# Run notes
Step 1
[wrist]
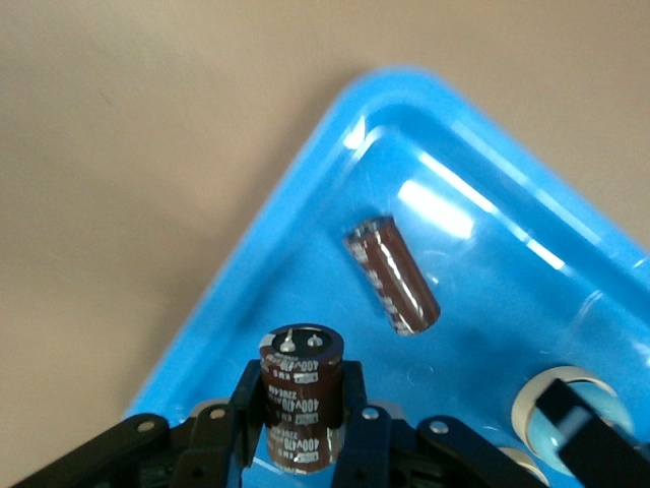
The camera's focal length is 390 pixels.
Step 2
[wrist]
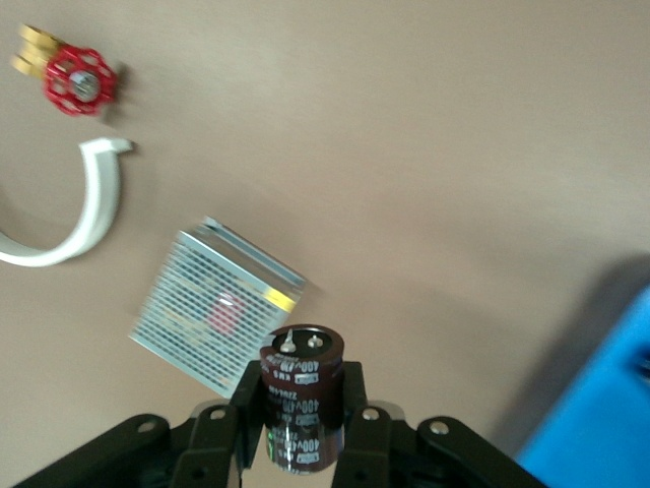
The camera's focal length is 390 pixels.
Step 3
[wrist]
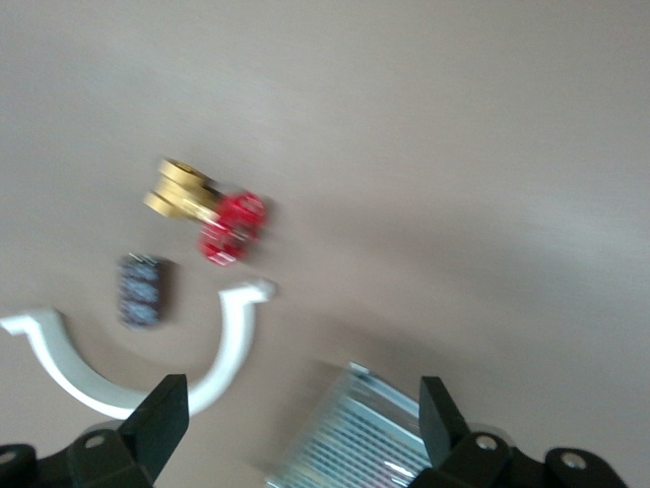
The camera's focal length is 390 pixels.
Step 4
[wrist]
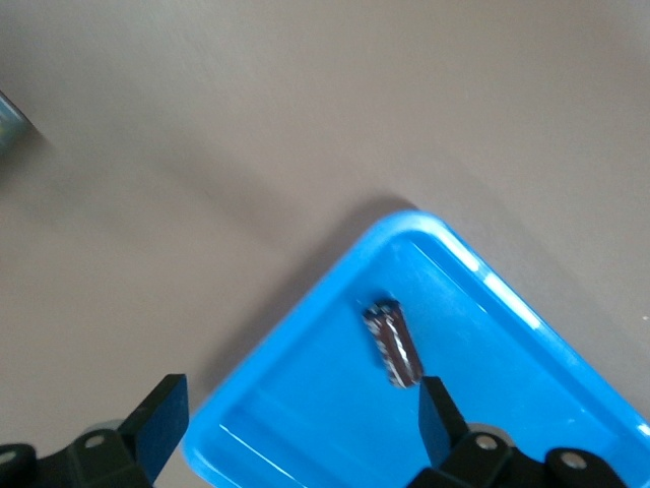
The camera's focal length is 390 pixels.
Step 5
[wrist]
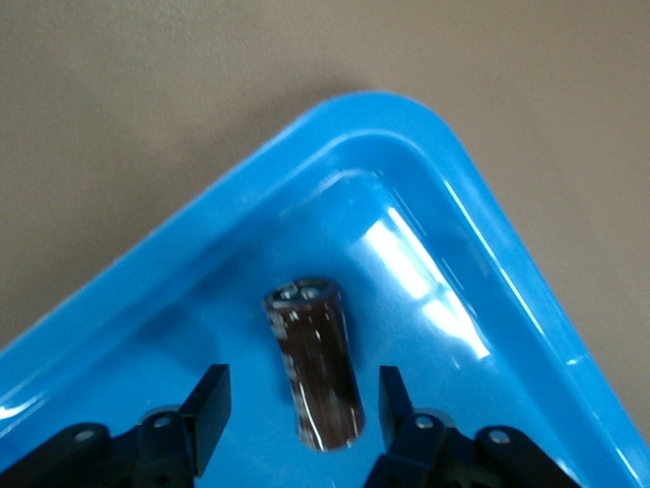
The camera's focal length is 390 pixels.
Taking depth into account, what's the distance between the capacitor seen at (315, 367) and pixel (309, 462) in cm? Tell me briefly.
6.9 cm
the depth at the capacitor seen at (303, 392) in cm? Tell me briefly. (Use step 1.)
Close to 12.9 cm.
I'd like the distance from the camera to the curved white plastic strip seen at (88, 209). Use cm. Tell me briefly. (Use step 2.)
Around 31.9 cm.
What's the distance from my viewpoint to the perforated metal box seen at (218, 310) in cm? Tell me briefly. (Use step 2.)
31.0 cm or so.
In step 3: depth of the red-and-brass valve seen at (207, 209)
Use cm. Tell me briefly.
Roughly 25.9 cm.
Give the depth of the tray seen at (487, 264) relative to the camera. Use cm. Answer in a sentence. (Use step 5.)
That's 13.9 cm.
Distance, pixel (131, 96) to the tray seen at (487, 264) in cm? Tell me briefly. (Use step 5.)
Best guess: 14.2 cm.
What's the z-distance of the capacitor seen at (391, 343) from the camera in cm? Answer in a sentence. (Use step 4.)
It's roughly 28.3 cm from the lens.
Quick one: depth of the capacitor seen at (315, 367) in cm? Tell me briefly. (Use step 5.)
14.2 cm from the camera.
